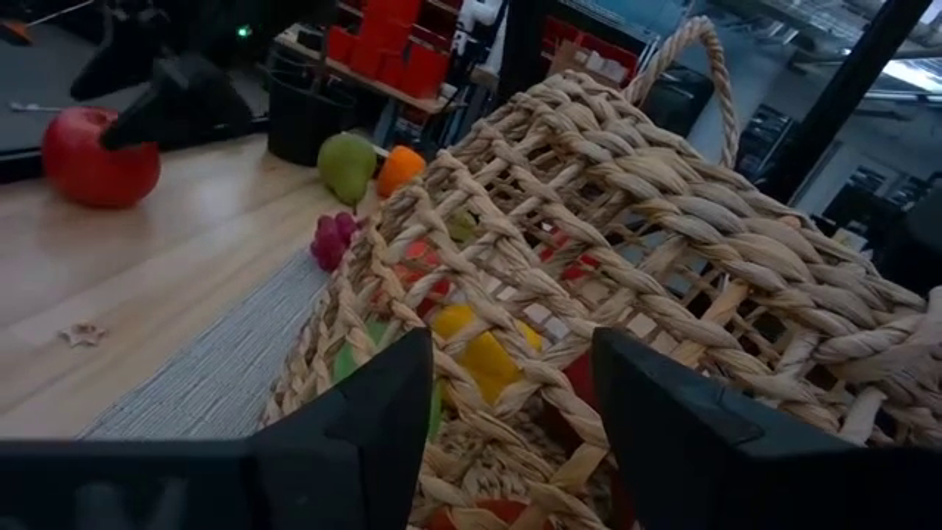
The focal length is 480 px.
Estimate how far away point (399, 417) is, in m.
0.076
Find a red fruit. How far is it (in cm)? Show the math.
Location: (103, 177)
Edges: (100, 109), (100, 206)
Size in the image = 206 − 109 = 97 px
True size ≈ 8.0 cm
Distance from the camera = focal length × true size / size in the image = 480 × 8.0 / 97 = 39.6 cm
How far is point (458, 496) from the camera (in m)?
0.135
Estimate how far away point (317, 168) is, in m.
0.708
